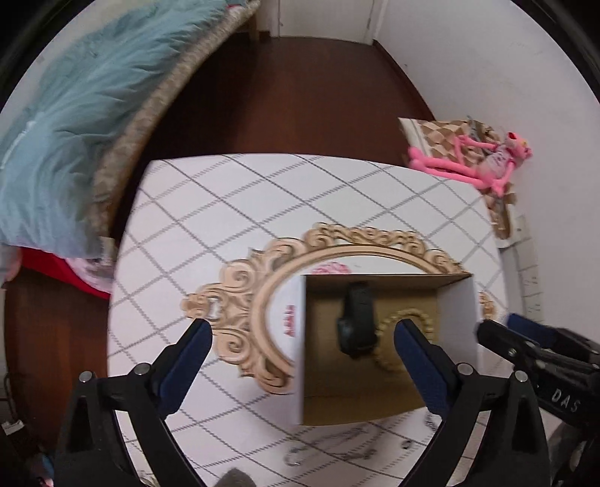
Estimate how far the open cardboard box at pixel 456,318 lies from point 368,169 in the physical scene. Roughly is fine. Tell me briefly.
Looks like 23 cm.
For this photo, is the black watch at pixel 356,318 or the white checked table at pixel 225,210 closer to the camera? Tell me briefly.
Pretty sure it's the black watch.
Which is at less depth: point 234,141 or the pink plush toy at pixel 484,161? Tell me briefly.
That's the pink plush toy at pixel 484,161.
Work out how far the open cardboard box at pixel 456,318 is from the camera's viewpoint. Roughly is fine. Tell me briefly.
20 cm or so.
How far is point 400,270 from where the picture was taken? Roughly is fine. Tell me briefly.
I'd say 26 cm.
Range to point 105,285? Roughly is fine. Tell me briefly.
Its depth is about 33 cm.
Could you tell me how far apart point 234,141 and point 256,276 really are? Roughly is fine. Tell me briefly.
Just about 85 cm.
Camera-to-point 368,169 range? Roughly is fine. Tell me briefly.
I'd estimate 30 cm.
